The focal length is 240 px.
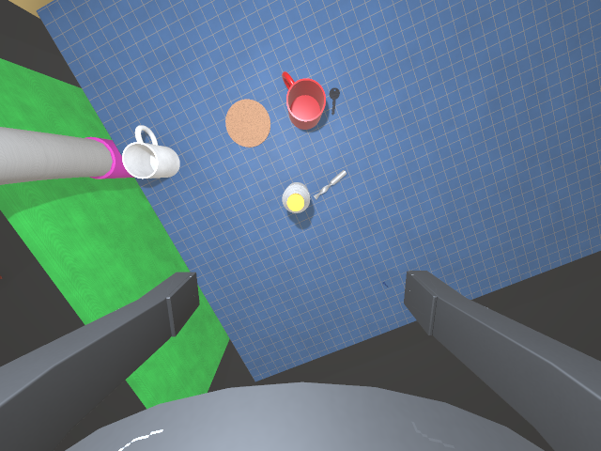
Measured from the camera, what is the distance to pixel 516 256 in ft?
1.986

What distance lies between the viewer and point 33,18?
1.203 metres

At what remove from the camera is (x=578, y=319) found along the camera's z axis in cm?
158.9

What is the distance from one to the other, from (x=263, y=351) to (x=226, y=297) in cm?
18.9

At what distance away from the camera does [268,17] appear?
1.606ft

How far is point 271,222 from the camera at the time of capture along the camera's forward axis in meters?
0.585

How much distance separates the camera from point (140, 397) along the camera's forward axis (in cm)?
56.7

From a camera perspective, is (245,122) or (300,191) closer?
(300,191)

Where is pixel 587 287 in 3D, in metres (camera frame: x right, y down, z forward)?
(1.827, 0.398, 1.538)

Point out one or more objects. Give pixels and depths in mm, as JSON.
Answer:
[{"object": "key", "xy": [334, 96], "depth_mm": 520}, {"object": "bottle", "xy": [296, 198], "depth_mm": 412}, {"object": "coaster", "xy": [248, 123], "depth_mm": 531}, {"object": "mug", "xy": [304, 101], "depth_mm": 521}]

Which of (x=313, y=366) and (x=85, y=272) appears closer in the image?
(x=85, y=272)

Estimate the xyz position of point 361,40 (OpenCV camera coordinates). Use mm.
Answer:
(125, -381, 499)

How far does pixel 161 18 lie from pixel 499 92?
72.2 cm

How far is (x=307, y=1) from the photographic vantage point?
483mm

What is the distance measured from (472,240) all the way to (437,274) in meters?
0.120

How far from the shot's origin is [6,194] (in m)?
0.468

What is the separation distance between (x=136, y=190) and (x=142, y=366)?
1.813 ft

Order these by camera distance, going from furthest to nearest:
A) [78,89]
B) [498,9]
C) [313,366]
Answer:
[313,366], [78,89], [498,9]
